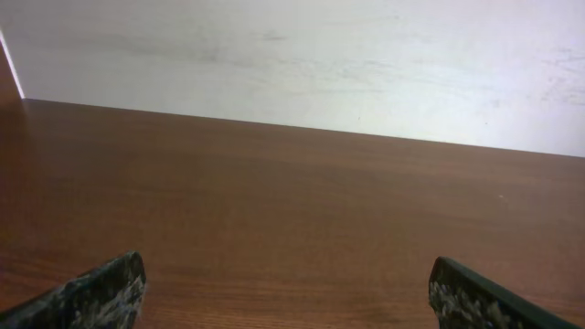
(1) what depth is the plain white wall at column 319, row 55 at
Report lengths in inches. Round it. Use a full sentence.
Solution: In this image, the depth of the plain white wall at column 319, row 55 is roughly 22 inches.
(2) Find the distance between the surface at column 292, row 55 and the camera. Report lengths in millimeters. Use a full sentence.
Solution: Seen from the camera, the surface at column 292, row 55 lies at a depth of 560 millimeters.
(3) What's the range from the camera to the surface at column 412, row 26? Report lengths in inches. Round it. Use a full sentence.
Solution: The estimated depth of the surface at column 412, row 26 from the camera is 21 inches.
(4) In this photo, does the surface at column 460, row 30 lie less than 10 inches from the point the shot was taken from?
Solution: no
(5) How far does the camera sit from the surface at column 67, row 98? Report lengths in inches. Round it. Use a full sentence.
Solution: The surface at column 67, row 98 has a depth from the camera of 24 inches.
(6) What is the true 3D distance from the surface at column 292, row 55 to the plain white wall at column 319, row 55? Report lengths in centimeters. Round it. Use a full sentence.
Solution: Going straight from the surface at column 292, row 55 to the plain white wall at column 319, row 55 covers 5 centimeters.
